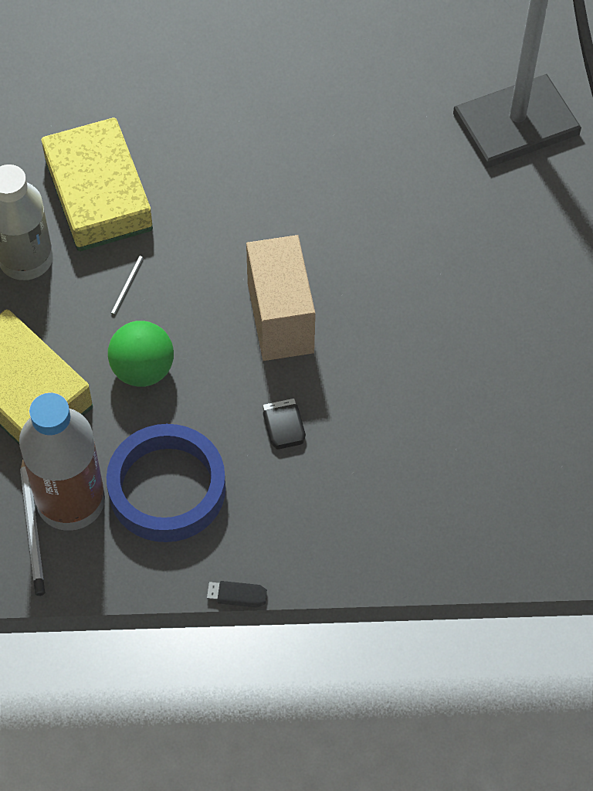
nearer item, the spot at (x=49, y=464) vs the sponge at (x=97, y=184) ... spot at (x=49, y=464)
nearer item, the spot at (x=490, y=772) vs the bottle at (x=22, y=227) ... bottle at (x=22, y=227)
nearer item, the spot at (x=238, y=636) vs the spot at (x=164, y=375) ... spot at (x=164, y=375)
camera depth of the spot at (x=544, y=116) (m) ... 1.68
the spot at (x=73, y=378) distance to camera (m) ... 1.51
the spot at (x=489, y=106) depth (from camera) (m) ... 1.69
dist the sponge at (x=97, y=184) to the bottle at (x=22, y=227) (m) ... 0.11
